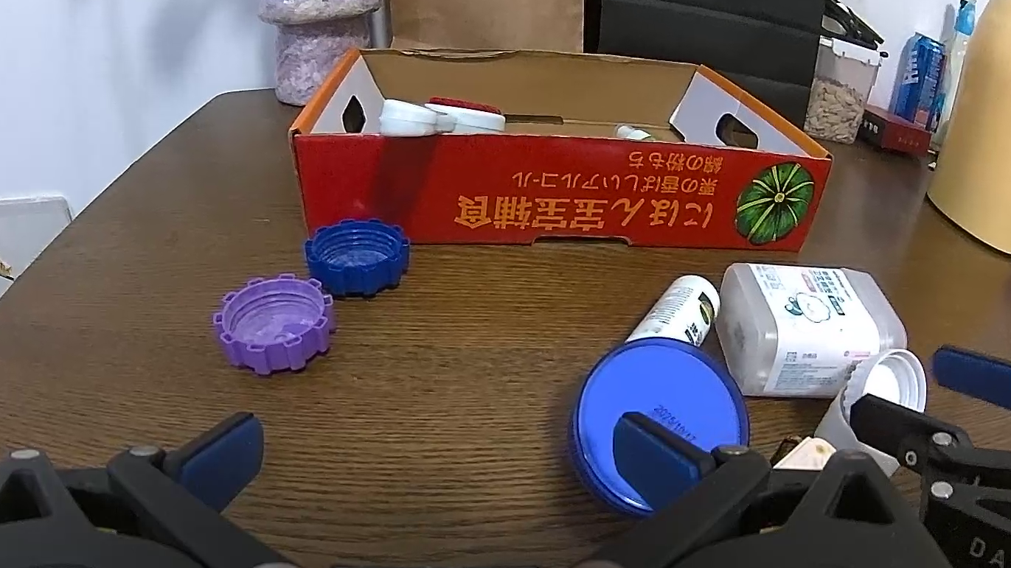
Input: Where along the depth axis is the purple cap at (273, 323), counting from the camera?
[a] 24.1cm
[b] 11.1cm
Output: [a]
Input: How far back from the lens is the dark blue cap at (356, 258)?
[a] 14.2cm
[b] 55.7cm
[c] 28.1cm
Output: [c]
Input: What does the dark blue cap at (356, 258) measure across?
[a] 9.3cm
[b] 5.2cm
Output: [b]
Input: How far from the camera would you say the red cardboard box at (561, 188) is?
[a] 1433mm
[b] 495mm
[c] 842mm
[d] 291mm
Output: [d]
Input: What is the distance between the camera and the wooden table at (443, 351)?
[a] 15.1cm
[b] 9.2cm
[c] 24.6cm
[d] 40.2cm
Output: [c]
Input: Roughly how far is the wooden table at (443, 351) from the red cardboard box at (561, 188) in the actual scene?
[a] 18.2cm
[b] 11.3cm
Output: [b]
